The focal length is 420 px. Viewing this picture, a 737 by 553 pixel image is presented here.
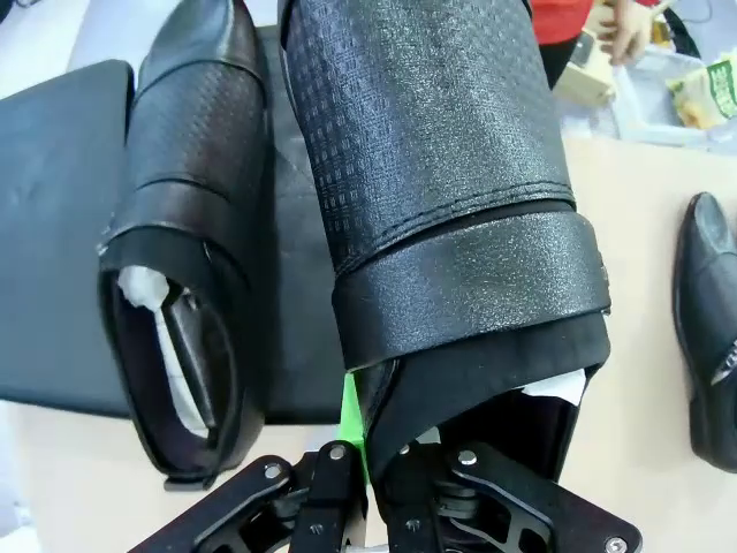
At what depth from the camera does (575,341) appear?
0.088m

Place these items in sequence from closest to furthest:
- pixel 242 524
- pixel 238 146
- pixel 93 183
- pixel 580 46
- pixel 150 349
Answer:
pixel 242 524
pixel 238 146
pixel 150 349
pixel 93 183
pixel 580 46

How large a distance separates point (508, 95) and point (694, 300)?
0.347 m

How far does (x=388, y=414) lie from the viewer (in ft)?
0.328

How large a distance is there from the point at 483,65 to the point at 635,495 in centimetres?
41.4

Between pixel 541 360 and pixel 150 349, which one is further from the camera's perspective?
pixel 150 349

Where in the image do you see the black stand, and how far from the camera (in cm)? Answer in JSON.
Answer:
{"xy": [58, 230], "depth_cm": 23.6}

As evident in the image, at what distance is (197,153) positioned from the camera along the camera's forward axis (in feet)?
0.541

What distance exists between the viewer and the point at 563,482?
316 mm

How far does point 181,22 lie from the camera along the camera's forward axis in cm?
18.9

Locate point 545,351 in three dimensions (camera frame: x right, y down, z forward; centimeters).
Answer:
(3.9, 1.5, 8.7)

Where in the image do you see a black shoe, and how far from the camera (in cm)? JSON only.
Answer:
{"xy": [443, 173], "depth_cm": 9.0}

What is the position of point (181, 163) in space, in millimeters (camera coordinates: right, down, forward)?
(-81, -51, 160)

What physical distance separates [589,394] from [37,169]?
18.80 inches

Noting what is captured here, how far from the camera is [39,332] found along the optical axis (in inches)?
9.81

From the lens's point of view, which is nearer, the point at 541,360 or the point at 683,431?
the point at 541,360

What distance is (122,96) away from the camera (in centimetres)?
22.0

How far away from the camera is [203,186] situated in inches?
6.37

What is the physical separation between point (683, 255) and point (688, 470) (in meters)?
0.226
